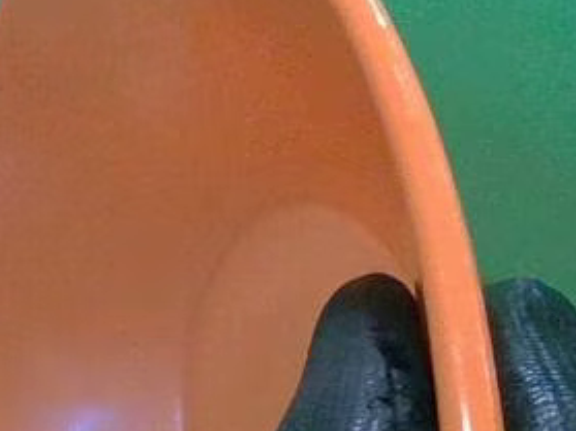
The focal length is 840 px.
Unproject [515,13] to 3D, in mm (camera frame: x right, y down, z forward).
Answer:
(73, -65, 266)

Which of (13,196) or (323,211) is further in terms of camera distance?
(13,196)

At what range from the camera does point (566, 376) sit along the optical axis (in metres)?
0.068

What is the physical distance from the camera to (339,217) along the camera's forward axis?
0.438 ft

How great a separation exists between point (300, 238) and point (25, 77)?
0.238 feet

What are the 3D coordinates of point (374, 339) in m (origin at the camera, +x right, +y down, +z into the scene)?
(0.008, 0.011, 0.073)

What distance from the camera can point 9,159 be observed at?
0.196 meters

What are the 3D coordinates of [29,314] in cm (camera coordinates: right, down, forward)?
(-6.2, 2.4, 21.0)

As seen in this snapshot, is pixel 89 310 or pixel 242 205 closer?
pixel 242 205

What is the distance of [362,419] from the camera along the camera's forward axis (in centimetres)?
6.4

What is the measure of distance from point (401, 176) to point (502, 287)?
1.7 cm

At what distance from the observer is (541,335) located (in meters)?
0.072

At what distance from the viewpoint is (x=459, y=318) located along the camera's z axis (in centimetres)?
6.8

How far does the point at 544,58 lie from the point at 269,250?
0.495ft

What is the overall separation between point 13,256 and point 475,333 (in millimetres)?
162

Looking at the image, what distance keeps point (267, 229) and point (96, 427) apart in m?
0.081

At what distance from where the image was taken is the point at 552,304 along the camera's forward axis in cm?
7.7

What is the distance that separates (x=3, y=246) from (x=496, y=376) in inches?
6.48

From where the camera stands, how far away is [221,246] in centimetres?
17.3

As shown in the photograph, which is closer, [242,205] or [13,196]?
[242,205]

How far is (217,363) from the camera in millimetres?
182
